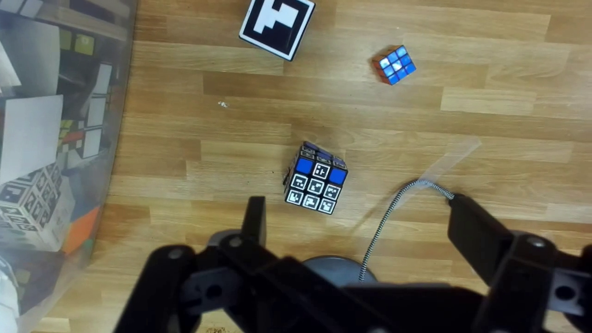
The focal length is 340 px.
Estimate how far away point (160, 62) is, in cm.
38.6
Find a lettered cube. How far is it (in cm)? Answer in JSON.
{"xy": [317, 170], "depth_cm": 36.5}
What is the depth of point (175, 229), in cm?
45.5
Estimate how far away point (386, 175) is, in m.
0.43
